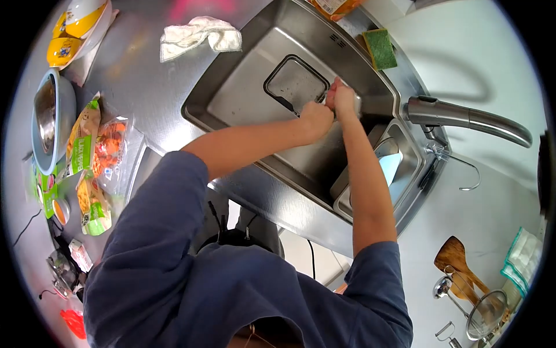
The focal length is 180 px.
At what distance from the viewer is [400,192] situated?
535 millimetres

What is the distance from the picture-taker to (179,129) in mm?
340

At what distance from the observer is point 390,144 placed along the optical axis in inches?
19.32

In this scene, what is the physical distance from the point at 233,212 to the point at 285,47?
658mm

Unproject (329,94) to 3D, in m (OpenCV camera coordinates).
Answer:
(0.127, -0.201, 0.401)

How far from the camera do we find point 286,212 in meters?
0.464

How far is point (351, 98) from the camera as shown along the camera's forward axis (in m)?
0.362

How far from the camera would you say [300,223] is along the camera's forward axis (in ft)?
1.565

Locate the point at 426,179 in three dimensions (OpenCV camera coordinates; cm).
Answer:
(57.5, 1.7, 52.1)

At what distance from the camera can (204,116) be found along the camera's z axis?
486mm

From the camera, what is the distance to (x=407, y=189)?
531 millimetres

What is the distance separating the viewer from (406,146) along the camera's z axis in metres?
0.568

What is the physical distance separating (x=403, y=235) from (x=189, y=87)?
776 millimetres

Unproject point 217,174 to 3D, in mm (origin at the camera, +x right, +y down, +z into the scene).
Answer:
(-85, 0, 236)

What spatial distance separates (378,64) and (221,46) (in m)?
0.382
